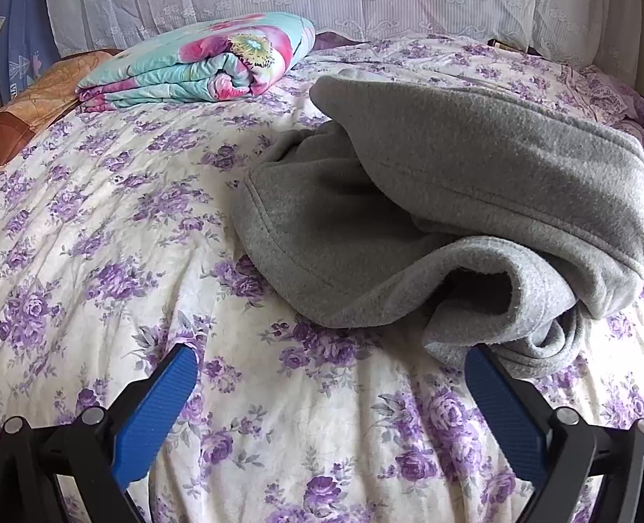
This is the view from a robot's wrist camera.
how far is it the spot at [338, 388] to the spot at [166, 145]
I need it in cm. I get 35.5 cm.
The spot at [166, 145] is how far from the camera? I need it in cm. 36.2 cm or so.
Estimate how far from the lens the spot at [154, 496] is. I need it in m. That's 0.119 m.
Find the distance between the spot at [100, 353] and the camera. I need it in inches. It's 6.2 in away.
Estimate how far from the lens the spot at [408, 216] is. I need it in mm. Close to 247 mm.
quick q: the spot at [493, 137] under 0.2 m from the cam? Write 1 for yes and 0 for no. 1
